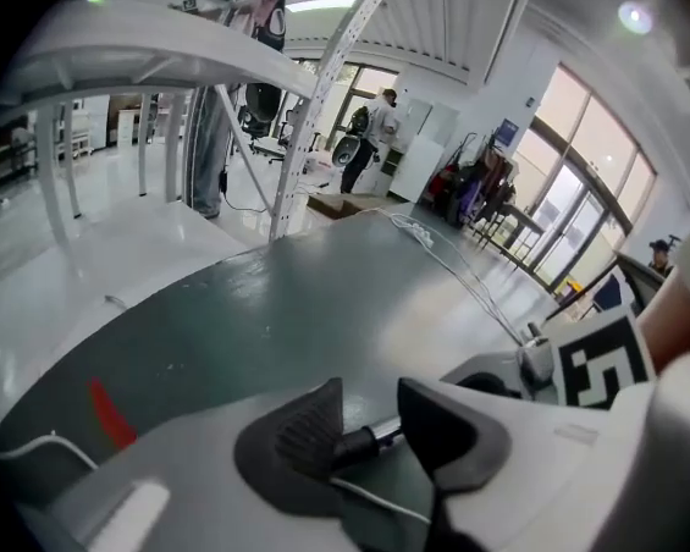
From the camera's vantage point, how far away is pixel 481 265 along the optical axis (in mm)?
1229

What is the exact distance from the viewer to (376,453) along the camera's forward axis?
142mm

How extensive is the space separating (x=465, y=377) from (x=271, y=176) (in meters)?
2.935

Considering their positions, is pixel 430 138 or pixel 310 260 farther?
pixel 430 138

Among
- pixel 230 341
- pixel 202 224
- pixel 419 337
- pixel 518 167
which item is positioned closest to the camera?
pixel 230 341

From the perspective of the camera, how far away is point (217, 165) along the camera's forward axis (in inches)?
32.32

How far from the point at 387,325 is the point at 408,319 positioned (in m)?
0.068

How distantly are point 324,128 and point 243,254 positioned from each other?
4576 millimetres

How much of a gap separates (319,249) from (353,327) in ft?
0.810

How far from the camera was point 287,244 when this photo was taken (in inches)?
17.79

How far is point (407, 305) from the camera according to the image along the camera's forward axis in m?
0.422

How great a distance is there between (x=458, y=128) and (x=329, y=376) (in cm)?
389.7

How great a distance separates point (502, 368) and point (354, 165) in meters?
2.859

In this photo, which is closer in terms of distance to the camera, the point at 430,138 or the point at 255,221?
the point at 255,221

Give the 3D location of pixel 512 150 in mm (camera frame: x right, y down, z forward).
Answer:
(2855, -2319, 2127)

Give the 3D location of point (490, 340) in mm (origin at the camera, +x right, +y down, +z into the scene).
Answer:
(437, 192, 434)

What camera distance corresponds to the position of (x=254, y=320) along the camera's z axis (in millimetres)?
260

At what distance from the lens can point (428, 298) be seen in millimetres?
489

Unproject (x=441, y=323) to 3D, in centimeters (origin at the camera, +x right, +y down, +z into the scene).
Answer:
(24.4, 11.9, 41.8)

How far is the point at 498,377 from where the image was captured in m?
0.115

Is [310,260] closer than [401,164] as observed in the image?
Yes

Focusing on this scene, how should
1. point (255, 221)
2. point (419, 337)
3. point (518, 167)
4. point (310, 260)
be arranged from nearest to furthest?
point (419, 337) < point (310, 260) < point (255, 221) < point (518, 167)

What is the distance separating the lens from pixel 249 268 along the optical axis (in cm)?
34.1
